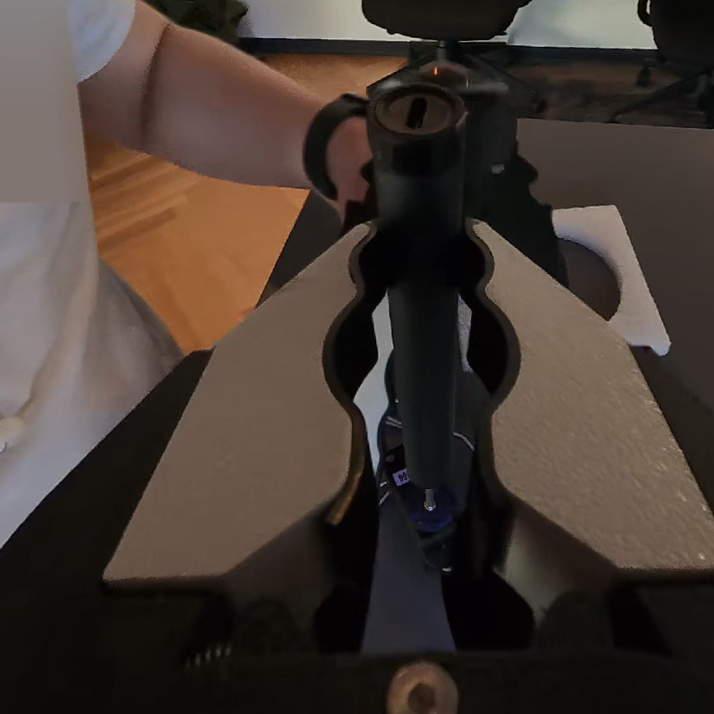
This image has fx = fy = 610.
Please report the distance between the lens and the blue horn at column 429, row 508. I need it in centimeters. 27.3 cm
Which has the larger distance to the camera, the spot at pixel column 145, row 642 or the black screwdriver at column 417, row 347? the black screwdriver at column 417, row 347
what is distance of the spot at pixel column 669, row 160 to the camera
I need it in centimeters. 41.7 cm
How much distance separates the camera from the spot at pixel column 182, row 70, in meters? 0.359 m
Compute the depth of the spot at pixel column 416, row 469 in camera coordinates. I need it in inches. 7.0 in
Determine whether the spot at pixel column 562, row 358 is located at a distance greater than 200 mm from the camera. nope
